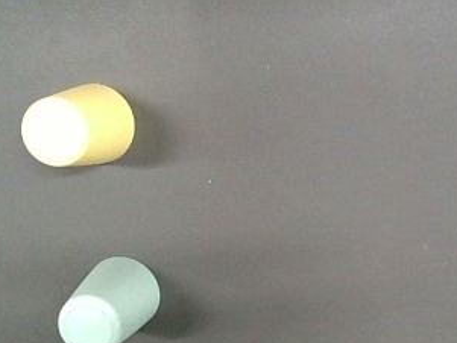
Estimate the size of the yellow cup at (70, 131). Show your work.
Real span ≈ 10.0 cm
Edges: (27, 146), (130, 111)
Span in pixels = sqrt((130 - 27)^2 + (146 - 111)^2) = 109 px
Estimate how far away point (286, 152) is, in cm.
55.7
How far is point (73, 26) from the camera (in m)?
0.541
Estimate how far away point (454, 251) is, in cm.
57.1
